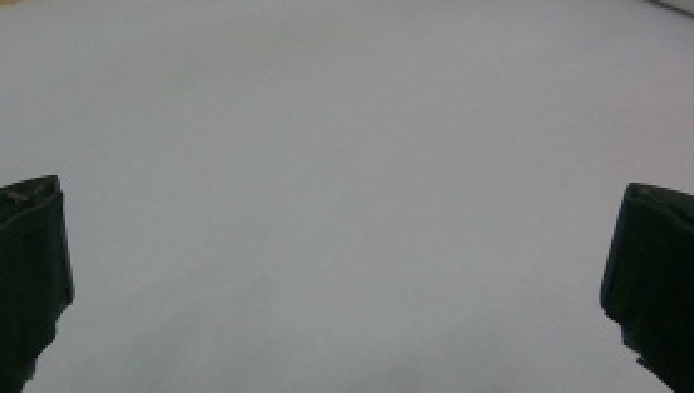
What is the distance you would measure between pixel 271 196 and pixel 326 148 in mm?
42

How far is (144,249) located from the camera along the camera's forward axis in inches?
8.05

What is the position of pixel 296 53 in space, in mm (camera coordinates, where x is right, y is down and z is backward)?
(-30, -85, -322)

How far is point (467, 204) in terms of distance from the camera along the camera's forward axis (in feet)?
0.786

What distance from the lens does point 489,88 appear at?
308mm

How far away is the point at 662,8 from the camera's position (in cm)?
40.1

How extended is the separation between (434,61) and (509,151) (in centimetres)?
8.6

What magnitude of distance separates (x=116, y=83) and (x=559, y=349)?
9.72 inches

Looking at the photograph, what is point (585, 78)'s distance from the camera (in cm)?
32.4

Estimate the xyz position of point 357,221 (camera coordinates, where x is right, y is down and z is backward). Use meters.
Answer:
(0.003, 0.010, -0.225)

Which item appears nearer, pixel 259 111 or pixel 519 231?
pixel 519 231

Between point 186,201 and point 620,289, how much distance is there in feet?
0.577

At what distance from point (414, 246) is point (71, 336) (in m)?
0.129

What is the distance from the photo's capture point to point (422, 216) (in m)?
0.231

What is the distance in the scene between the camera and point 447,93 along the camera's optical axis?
0.301 m

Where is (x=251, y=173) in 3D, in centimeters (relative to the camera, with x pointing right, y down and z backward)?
(-4.3, -1.0, -24.1)

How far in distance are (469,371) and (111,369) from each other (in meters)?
0.115

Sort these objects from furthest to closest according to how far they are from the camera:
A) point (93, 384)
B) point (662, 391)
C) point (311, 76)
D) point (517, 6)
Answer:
point (517, 6) → point (311, 76) → point (662, 391) → point (93, 384)

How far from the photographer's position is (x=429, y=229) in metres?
0.226

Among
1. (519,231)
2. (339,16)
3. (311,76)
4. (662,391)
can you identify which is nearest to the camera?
(662,391)

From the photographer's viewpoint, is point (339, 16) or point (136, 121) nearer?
point (136, 121)

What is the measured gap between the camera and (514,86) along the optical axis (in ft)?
1.021

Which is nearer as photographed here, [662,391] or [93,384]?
[93,384]
